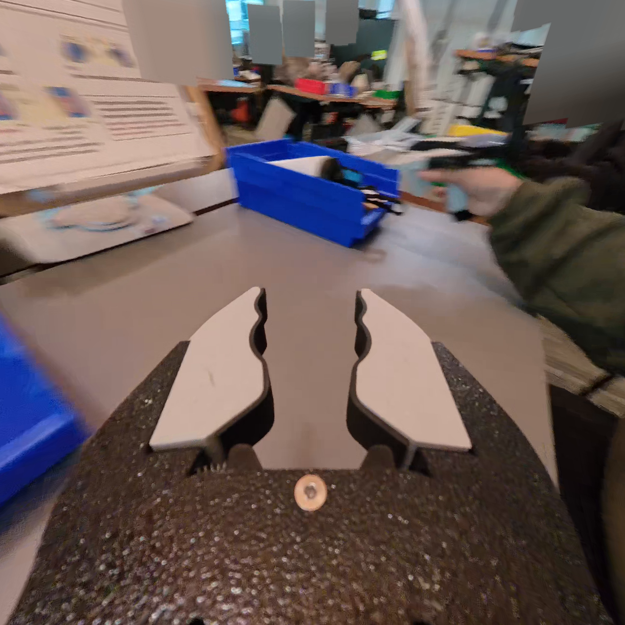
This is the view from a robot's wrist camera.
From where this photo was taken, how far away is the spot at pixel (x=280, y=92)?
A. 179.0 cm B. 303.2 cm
B.

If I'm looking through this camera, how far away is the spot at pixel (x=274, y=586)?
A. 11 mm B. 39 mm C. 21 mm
B.

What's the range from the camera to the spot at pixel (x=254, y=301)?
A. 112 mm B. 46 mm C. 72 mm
A.

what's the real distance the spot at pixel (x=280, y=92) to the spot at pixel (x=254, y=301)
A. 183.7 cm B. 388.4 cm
B.

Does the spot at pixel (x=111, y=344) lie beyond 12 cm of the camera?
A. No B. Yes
B.

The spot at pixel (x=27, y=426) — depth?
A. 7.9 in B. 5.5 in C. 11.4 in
A.

